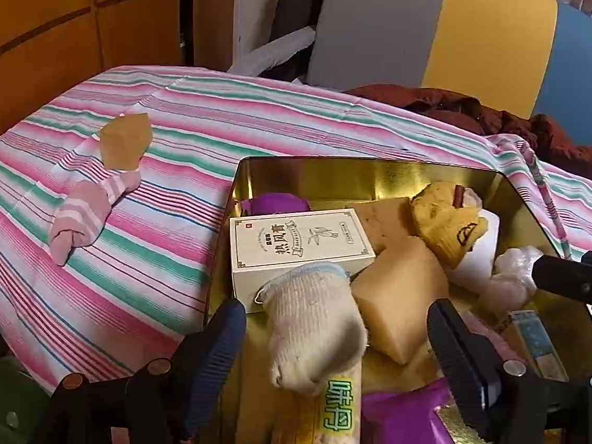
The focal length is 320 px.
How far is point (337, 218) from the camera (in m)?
0.23
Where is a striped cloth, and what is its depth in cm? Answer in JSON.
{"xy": [126, 297], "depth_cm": 21.1}
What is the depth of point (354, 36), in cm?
89.6
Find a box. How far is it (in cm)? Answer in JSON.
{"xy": [265, 245], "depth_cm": 20.4}
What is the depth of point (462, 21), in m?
0.78
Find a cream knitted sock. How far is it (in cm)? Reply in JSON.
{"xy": [317, 332], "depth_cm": 15.0}
